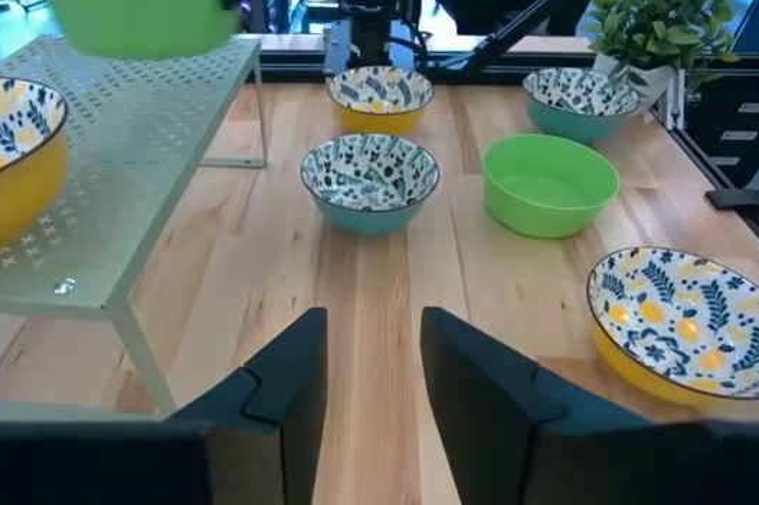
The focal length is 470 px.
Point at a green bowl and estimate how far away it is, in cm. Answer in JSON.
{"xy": [550, 176], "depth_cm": 47.2}
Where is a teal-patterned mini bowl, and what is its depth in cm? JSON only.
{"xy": [559, 94], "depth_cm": 56.0}
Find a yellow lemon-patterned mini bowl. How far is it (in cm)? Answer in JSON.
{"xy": [694, 330], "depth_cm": 33.2}
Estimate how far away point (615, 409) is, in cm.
6.2
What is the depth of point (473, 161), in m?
0.52
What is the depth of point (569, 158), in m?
0.46
